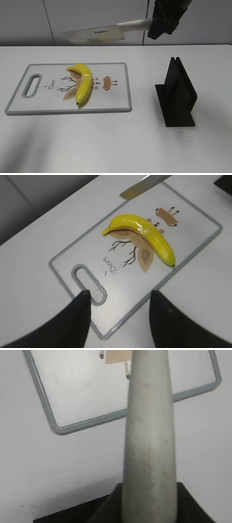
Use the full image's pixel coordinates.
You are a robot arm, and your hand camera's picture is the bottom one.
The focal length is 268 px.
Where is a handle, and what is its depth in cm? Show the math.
Pixel: (148, 436)
Endpoints: (125, 444), (174, 444)
Apparent size = 174 - 125 = 49 px
Actual size ≈ 1.7 cm
Depth = focal length · actual size / apparent size = 268 · 1.7 / 49 = 9.3 cm
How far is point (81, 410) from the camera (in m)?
0.317
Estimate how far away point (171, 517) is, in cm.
9.1
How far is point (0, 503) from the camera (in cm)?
31.0
